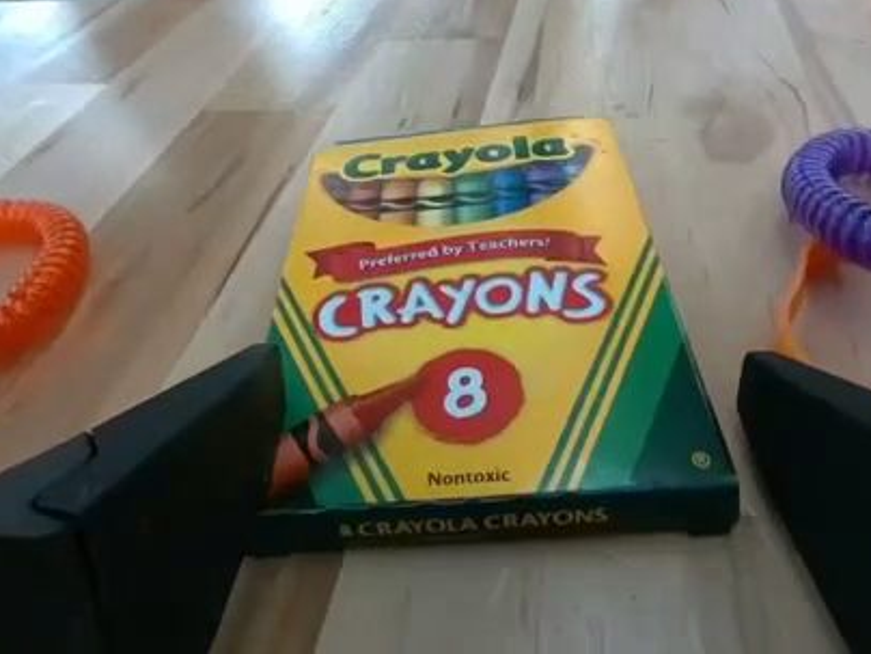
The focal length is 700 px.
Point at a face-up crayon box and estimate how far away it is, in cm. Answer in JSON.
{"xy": [501, 417], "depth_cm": 10.4}
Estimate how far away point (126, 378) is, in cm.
13.1
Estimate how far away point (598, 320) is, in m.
0.116
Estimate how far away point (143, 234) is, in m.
0.166
